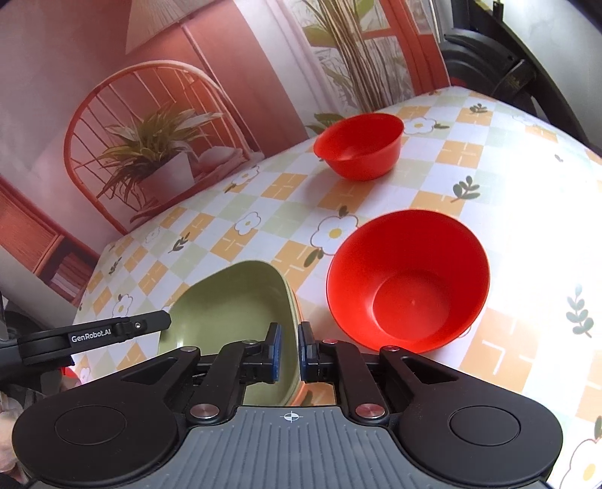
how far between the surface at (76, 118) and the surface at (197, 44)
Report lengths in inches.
11.6 inches
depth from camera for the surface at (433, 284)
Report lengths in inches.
8.2 inches
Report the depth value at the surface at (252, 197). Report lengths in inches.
16.6 inches
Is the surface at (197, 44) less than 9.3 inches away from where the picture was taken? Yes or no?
no
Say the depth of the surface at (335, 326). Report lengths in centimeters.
23.4 centimeters
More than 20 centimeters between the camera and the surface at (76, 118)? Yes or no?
yes
